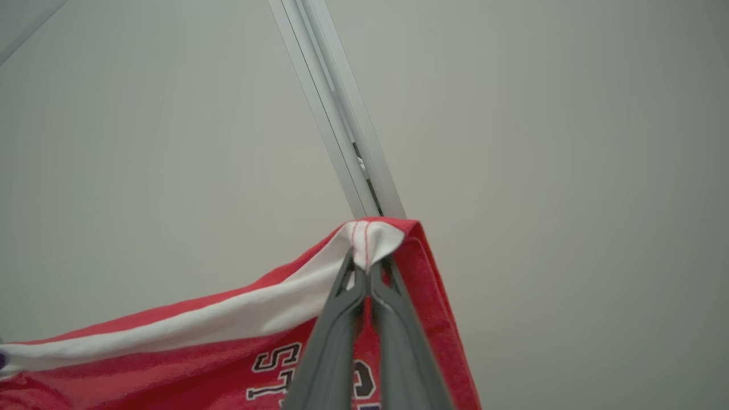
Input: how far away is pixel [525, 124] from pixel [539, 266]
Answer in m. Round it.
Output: about 0.19 m
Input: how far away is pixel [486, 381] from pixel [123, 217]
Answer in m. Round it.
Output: about 0.68 m
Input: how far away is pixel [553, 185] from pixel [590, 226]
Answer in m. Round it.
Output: about 0.07 m
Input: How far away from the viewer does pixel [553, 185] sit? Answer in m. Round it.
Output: about 0.37 m
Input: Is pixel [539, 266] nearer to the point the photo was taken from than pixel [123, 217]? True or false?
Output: true
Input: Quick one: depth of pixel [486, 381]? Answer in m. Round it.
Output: about 0.44 m
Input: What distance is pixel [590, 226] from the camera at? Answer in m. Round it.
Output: about 0.36 m
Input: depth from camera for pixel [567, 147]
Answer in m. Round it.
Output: about 0.36 m
